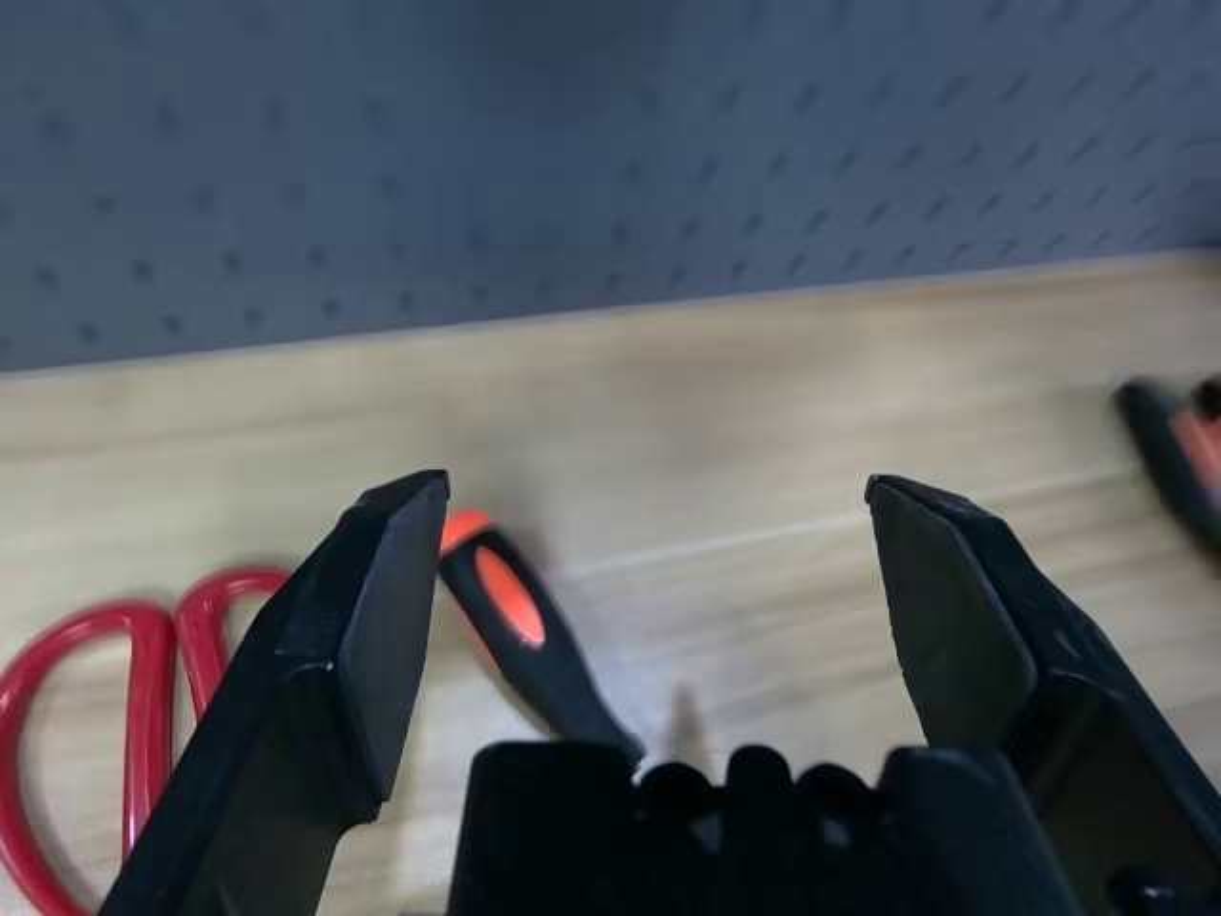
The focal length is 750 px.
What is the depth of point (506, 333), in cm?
26.6
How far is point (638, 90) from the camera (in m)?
0.198
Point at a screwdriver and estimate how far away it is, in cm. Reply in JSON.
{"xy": [519, 628], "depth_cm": 19.6}
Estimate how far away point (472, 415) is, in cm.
25.0
